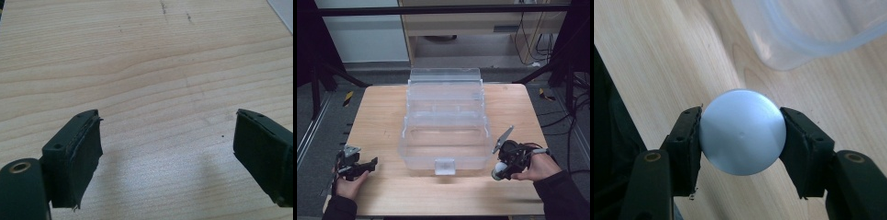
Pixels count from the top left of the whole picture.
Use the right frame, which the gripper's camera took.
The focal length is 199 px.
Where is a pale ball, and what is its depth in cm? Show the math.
Position in the image: (742, 132)
Edges: (742, 90), (742, 175)
Apparent size = 175 - 90 = 85 px
True size ≈ 3.8 cm
Distance = focal length * true size / apparent size = 199 * 3.8 / 85 = 8.9 cm
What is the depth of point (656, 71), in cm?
21.0
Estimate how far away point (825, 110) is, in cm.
20.3
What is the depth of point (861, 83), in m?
0.200
